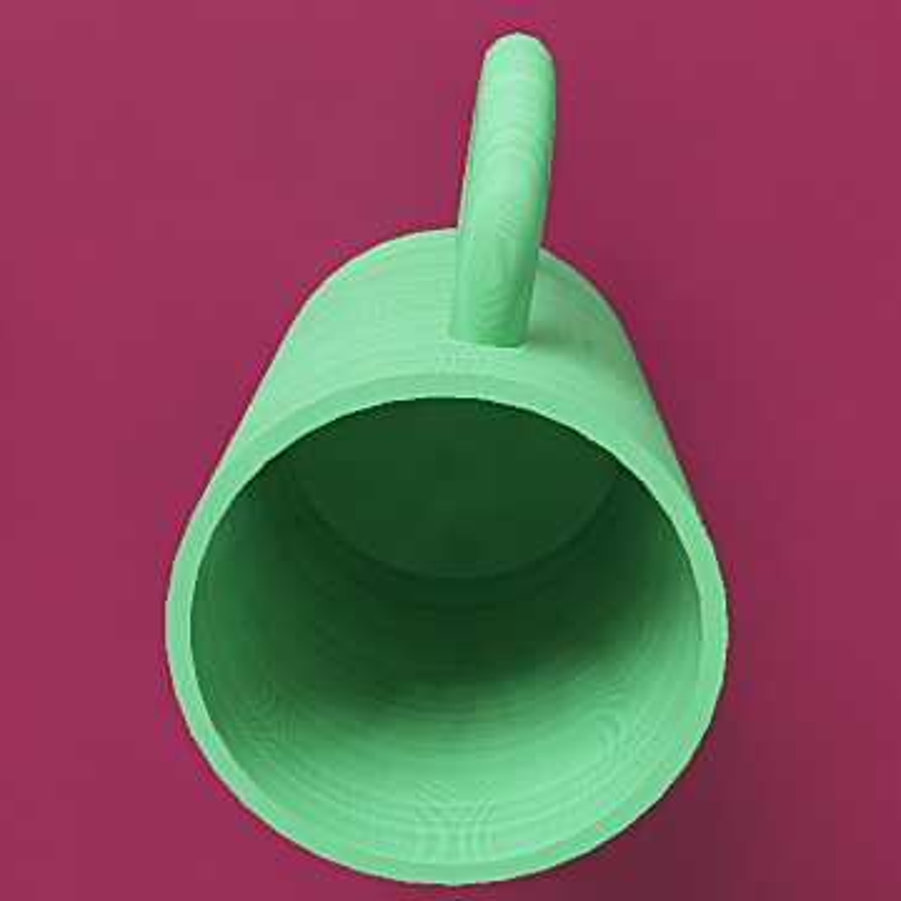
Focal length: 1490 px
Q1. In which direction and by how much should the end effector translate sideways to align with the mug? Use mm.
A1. Right by 9 mm

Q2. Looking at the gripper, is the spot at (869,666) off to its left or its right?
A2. Right

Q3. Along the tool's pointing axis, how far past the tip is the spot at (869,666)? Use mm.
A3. 133 mm

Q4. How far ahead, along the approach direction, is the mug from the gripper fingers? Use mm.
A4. 137 mm

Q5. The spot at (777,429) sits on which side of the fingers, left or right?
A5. Right

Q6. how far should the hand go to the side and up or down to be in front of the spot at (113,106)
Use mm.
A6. Left by 50 mm, up by 18 mm

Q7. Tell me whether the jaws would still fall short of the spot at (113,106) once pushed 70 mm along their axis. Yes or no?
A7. Yes

